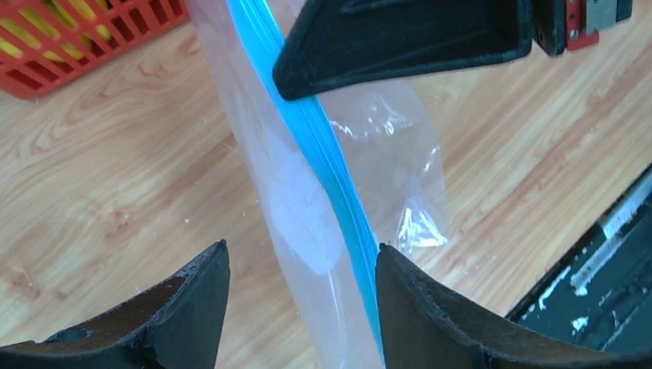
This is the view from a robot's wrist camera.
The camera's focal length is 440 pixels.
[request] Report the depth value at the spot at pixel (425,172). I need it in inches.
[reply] Its depth is about 15.2 inches.
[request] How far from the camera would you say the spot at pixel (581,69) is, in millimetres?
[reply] Around 423 millimetres.
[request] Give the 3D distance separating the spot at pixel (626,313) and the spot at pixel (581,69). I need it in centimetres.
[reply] Estimated: 22.4 centimetres.
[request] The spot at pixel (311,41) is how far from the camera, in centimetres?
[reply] It's about 14.1 centimetres away.
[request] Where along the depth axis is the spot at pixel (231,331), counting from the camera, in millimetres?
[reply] Its depth is about 341 millimetres.
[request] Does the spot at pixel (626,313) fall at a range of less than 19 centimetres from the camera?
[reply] no
